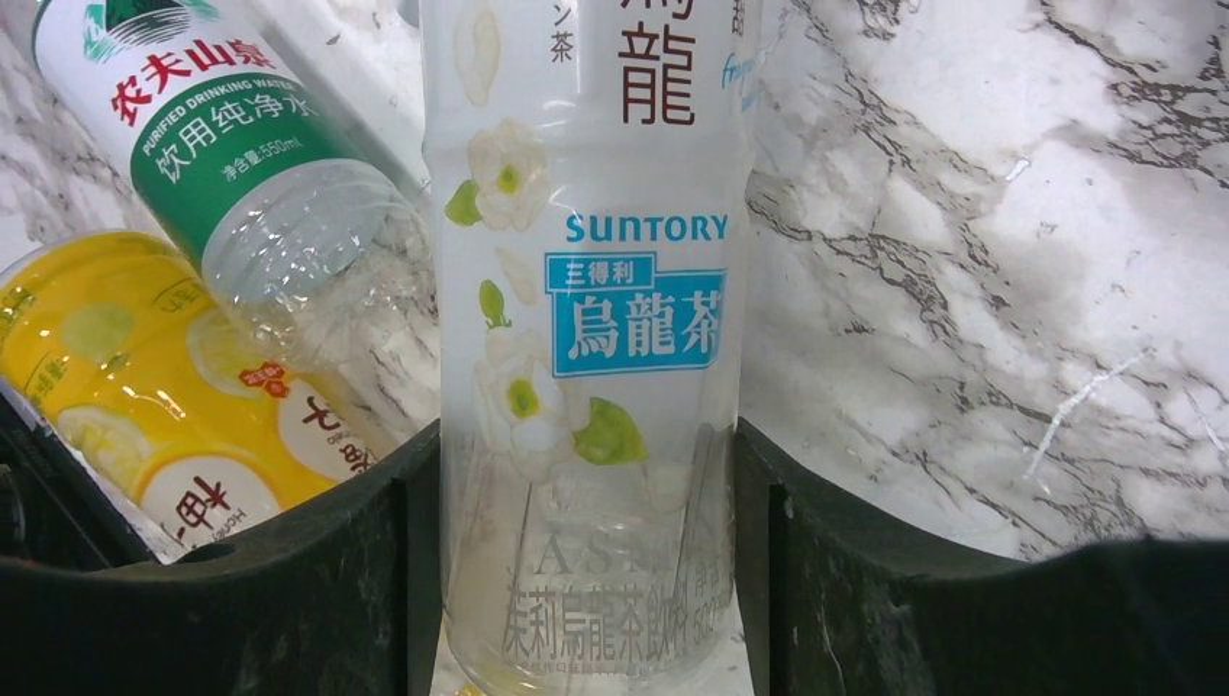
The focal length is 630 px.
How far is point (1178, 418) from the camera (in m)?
0.158
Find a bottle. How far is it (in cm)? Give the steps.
Location: (287, 218)
Opposite edges: (151, 208), (299, 82)
Apparent span = √((299 - 151)² + (208 - 82)²) = 194 px
Physical span ≈ 5.7 cm
Distance = focal length × physical span / apparent span = 630 × 5.7 / 194 = 18.5 cm
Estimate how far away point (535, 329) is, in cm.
9.7
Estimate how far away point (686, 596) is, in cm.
11.3
